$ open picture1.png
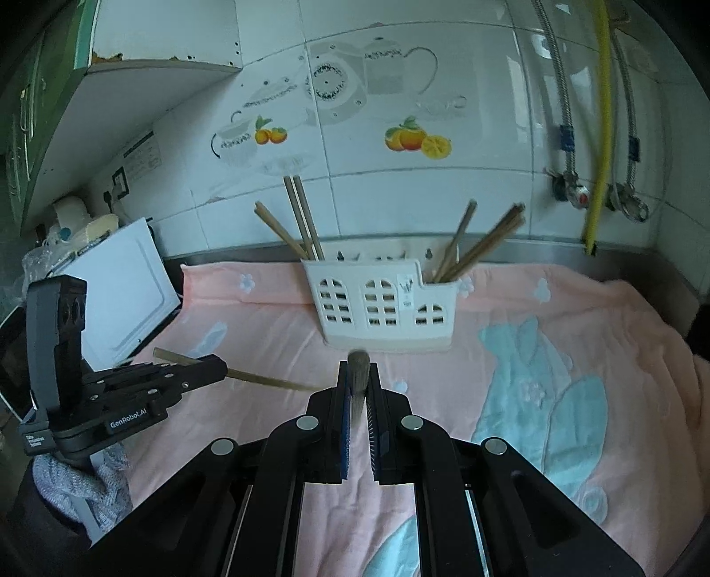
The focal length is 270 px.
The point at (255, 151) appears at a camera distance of 41.4 centimeters.
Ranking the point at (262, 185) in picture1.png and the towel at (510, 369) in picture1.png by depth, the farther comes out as the point at (262, 185) in picture1.png.
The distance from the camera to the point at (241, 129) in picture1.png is 39.2 centimeters.
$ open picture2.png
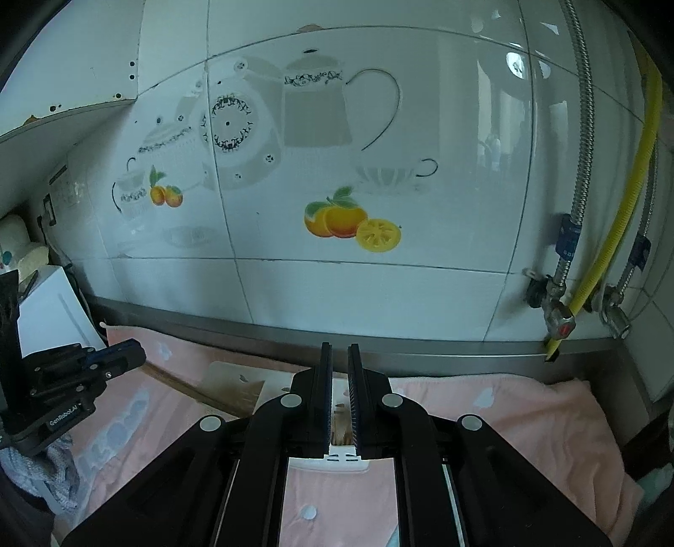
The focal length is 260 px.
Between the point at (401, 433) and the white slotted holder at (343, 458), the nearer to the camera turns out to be the point at (401, 433).
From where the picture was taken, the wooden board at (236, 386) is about 27.1 centimeters away.
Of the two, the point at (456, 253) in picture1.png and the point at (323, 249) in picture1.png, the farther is the point at (323, 249) in picture1.png.
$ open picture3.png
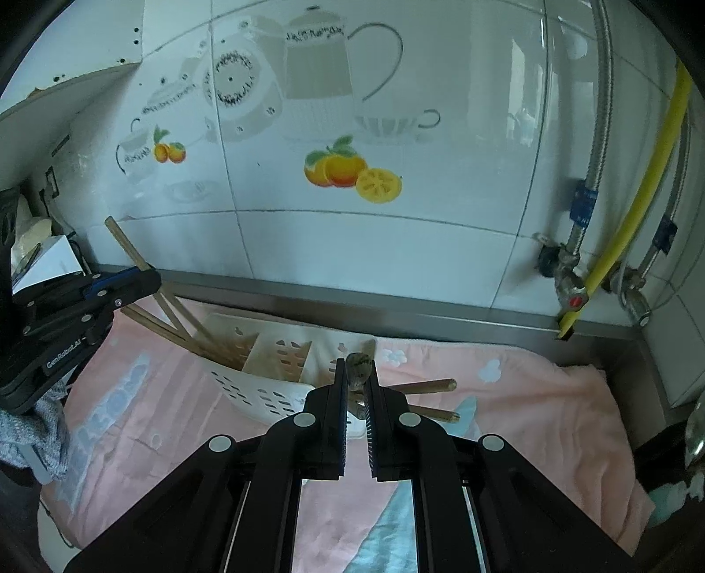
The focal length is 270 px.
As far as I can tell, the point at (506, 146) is 19.1 centimeters from the camera.
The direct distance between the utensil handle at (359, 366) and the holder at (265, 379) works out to 13.6 centimeters.
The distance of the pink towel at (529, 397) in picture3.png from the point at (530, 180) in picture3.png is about 29.6 centimeters.
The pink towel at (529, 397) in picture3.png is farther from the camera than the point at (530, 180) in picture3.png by 11.3 centimeters.
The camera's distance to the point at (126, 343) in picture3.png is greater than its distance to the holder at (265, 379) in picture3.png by 19.3 centimeters.
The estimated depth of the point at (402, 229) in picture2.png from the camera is 25.1 centimeters.
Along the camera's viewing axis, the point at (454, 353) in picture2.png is 30.3 centimeters out.
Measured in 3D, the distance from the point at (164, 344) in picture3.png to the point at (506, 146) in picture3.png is 59.5 centimeters.
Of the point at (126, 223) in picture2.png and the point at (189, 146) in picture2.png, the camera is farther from the point at (126, 223) in picture2.png.
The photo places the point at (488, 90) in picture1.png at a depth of 27.1 centimeters.
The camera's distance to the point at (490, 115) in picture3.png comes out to 17.6 centimeters.
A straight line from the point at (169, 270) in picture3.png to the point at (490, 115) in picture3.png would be 51.9 centimeters long.
